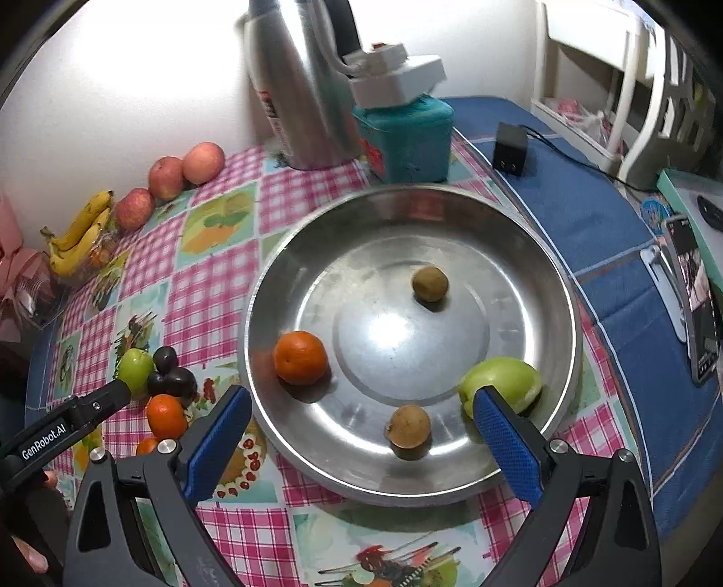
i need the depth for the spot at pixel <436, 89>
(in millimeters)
365 millimeters
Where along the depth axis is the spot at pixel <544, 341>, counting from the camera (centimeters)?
16.0 centimeters
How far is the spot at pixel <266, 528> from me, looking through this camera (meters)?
0.141 meters
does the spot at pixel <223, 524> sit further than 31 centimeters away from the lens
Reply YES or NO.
NO
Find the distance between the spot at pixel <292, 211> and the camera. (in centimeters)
27.4 centimeters
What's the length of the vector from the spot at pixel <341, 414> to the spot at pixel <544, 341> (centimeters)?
14.8 centimeters
